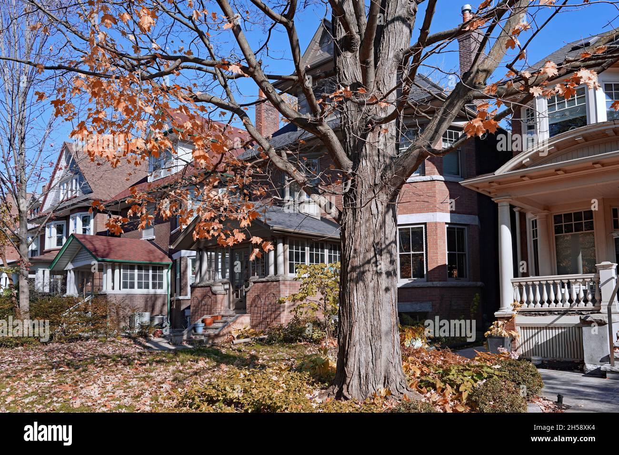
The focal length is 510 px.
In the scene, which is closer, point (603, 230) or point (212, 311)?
point (603, 230)

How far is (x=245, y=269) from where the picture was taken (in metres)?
19.9

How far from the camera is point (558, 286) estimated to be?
1188 cm

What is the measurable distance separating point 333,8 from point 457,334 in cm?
1197

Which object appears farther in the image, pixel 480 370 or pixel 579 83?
pixel 480 370

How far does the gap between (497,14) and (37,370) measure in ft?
35.9

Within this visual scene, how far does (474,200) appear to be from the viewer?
1803 centimetres

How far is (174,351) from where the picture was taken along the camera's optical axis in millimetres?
13875

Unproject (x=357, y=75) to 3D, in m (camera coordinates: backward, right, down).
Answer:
(-7.98, 0.75, -2.36)

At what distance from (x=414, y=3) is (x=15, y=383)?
9674mm

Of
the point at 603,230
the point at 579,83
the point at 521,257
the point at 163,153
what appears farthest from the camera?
the point at 163,153

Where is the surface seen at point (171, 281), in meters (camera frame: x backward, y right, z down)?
(-25.34, -6.83, 2.67)

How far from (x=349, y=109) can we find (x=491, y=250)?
1266 cm

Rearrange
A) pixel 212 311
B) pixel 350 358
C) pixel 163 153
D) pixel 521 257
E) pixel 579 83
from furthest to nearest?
pixel 163 153
pixel 212 311
pixel 521 257
pixel 350 358
pixel 579 83

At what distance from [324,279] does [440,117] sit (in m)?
8.15

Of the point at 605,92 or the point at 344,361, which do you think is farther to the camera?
the point at 605,92

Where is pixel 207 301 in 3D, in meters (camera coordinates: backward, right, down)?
(-19.86, -3.93, 2.86)

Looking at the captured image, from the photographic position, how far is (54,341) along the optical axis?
52.6ft

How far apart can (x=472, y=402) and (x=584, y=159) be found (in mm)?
7179

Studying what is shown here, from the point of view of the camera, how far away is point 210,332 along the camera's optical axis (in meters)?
17.5

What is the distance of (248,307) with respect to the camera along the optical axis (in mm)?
18328

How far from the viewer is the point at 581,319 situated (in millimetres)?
10758

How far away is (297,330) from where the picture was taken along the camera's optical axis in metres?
15.3
